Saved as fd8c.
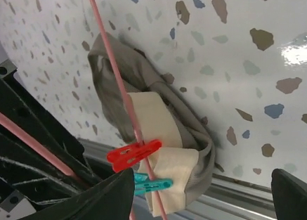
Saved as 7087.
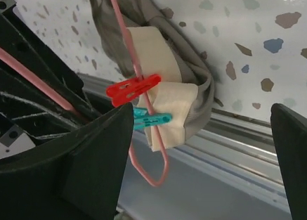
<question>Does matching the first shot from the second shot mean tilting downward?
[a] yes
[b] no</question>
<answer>b</answer>
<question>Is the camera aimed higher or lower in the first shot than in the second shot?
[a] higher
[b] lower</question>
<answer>a</answer>
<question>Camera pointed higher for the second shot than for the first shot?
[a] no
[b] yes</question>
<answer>a</answer>
